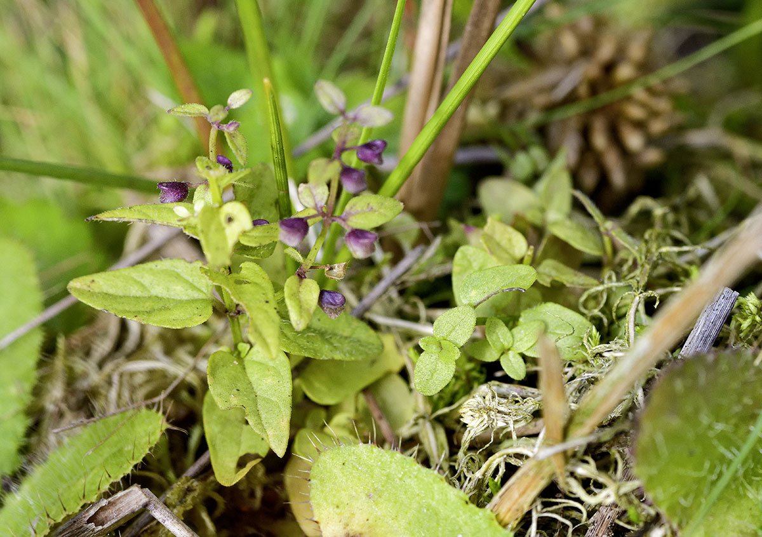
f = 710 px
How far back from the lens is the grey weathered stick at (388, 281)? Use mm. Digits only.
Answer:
123
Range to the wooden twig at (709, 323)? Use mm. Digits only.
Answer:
100
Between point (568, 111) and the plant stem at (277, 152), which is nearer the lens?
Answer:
plant stem at (277, 152)
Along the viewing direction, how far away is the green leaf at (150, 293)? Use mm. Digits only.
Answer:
100
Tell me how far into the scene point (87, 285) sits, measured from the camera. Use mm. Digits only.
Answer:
97
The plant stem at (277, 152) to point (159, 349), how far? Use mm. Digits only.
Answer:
51
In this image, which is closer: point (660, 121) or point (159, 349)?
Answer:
point (159, 349)
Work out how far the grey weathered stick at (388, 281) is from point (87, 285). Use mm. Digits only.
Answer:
49
